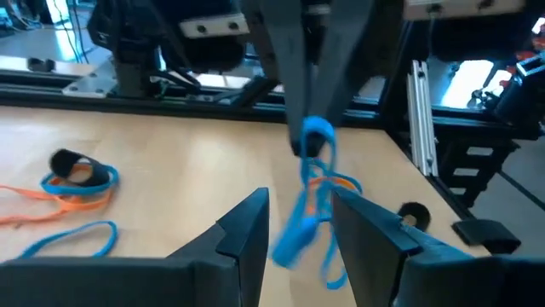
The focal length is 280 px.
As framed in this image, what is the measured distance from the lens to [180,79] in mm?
380

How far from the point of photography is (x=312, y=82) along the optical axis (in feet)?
0.376

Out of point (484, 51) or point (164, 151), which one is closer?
point (484, 51)

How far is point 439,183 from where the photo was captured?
32.0 centimetres

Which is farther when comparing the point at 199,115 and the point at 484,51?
the point at 199,115

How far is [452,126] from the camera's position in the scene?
0.427 metres

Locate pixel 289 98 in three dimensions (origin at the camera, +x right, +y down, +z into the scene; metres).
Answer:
(0.006, -0.023, 0.109)

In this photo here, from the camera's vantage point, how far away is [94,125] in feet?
1.088

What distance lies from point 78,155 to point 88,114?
130 mm

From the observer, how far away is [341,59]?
0.108 metres

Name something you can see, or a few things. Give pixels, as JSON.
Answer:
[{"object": "blue band", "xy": [297, 235]}]

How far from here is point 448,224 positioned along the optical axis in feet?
0.866

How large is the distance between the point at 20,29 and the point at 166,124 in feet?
14.218

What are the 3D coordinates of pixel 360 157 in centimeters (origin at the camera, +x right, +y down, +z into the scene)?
(10.8, 0.1, 34.6)

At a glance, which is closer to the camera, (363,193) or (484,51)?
(484,51)

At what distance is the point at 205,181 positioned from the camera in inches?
10.77

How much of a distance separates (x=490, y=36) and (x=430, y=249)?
0.439 ft

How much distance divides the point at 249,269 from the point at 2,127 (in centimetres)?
38.5
